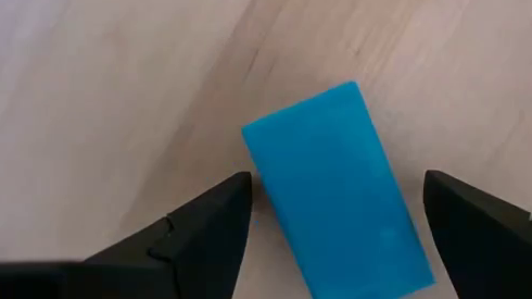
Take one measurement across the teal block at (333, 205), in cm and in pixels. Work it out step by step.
True size ≈ 3.4 cm
Endpoints: (281, 227), (395, 181)
Size in the image = √((395 − 281)² + (227 − 181)²) = 123 px
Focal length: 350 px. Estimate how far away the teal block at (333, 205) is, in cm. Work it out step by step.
Distance = focal length × true size ÷ size in the image = 350 × 3.4 ÷ 123 = 9.7 cm
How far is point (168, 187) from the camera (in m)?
0.11
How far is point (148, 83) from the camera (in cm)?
11.0
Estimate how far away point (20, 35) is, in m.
0.11
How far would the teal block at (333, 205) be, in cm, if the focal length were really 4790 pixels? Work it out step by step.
Distance = focal length × true size ÷ size in the image = 4790 × 3.4 ÷ 123 = 132.4 cm
